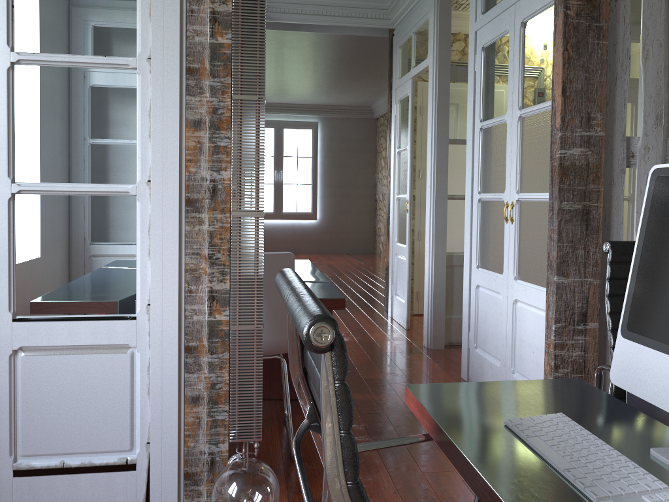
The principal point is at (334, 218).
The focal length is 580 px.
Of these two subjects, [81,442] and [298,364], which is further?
[81,442]

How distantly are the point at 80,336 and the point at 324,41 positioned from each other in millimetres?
5561

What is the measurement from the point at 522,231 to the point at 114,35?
6.89 feet

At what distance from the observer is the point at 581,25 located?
208cm

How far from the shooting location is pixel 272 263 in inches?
94.1

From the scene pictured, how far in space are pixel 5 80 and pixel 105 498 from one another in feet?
4.77

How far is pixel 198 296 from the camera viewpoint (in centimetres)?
200

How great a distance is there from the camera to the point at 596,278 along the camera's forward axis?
6.97 feet

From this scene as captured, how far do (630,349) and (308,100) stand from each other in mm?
10448

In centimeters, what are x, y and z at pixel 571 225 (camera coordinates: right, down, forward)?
(86, 2, 210)

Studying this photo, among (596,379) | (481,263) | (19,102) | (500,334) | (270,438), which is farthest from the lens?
(481,263)

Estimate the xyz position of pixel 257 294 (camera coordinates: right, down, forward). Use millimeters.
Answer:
(-270, 264, 2016)

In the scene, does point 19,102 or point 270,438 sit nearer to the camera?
point 19,102

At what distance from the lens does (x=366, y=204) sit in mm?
11962

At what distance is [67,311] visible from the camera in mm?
1976

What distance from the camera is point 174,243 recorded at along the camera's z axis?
199 cm

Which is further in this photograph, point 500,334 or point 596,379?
point 500,334

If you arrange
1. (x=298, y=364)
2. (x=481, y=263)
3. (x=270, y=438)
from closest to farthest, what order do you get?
1. (x=298, y=364)
2. (x=270, y=438)
3. (x=481, y=263)

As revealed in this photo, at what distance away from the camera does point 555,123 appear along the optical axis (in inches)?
83.1

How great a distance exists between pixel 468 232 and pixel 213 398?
212 centimetres

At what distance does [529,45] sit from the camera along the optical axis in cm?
292

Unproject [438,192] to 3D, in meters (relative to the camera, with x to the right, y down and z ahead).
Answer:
(0.79, -0.20, 4.38)

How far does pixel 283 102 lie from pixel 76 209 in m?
9.72
